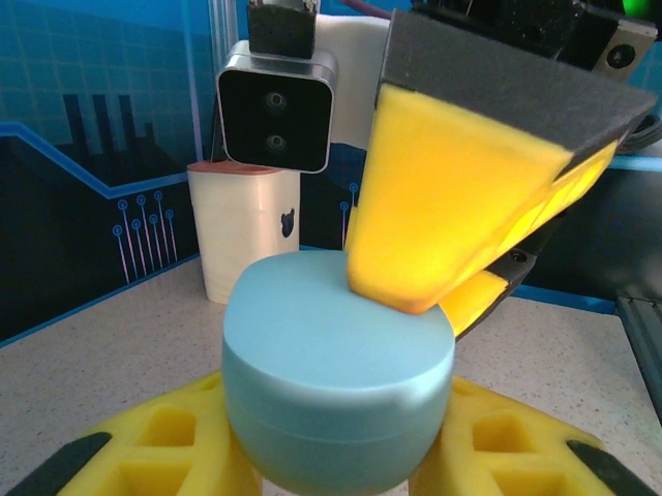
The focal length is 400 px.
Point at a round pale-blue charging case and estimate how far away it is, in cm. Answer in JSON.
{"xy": [336, 377], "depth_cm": 5.3}
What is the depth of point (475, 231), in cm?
6.3
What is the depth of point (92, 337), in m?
0.52
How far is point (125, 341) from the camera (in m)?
0.51
